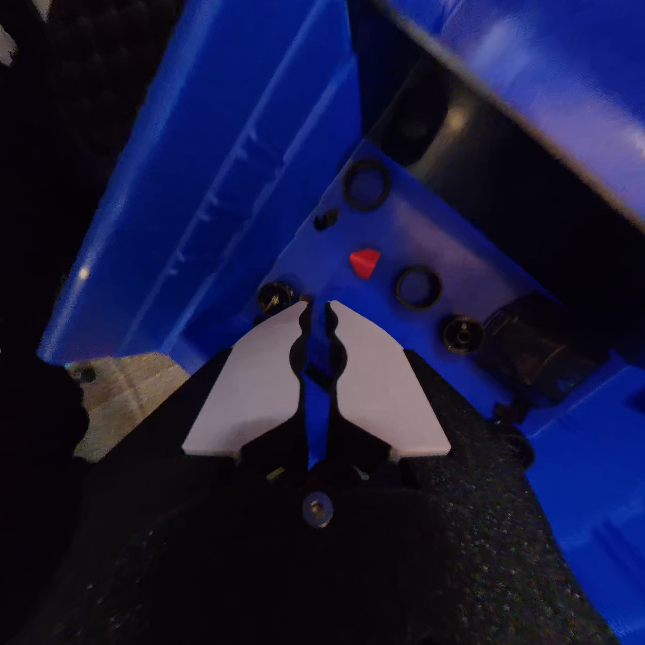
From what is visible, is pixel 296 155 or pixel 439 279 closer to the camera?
pixel 296 155

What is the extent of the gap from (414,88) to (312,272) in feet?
0.317

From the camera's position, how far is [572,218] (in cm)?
8.2

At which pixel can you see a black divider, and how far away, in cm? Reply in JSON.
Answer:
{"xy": [523, 174], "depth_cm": 8.3}

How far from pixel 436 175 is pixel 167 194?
4.35 inches

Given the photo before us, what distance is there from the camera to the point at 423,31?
68 millimetres

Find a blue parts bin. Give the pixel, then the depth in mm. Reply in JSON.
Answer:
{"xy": [216, 195], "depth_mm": 90}

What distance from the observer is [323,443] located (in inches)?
5.98

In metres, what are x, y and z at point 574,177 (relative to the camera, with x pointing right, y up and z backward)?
(0.065, 0.037, -0.070)

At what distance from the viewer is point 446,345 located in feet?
0.488

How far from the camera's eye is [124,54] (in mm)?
141

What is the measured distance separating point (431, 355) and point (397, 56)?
0.135 metres

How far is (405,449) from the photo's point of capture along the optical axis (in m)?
0.064

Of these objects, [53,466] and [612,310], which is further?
[53,466]

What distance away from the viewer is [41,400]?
20.3cm

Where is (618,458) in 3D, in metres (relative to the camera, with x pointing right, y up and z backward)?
(0.133, -0.061, -0.122)

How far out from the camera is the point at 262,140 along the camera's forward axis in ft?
0.295

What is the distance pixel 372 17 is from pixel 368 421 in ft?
0.360

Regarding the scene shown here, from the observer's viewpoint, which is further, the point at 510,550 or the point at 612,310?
the point at 612,310
